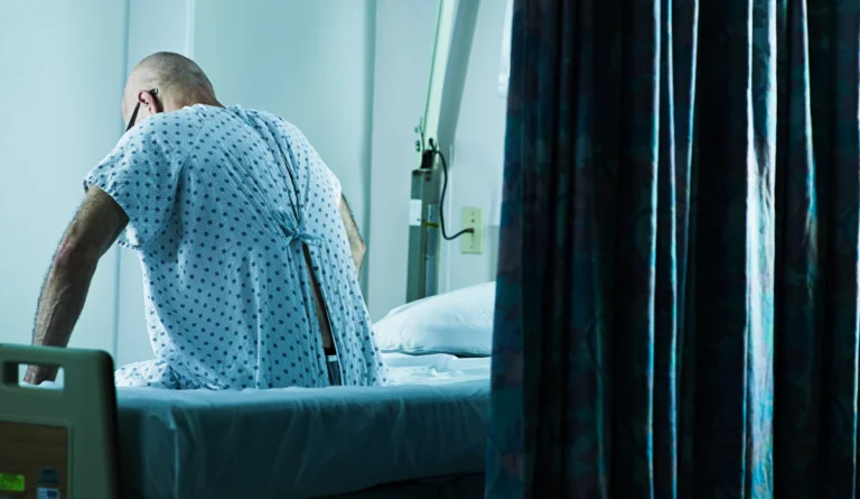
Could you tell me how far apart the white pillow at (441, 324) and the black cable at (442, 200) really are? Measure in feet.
about 2 feet
